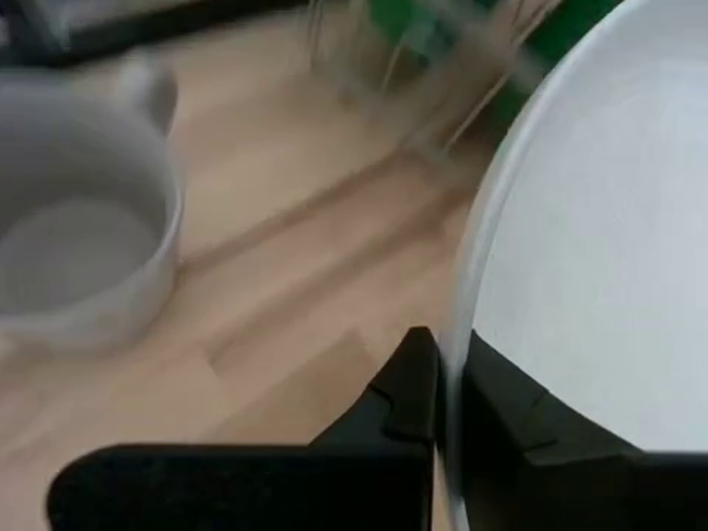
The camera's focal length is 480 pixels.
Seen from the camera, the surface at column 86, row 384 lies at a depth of 252 mm.
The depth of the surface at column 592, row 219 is 129 mm.
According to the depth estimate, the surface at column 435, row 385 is 78 mm from the camera.
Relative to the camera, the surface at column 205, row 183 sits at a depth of 310 mm.
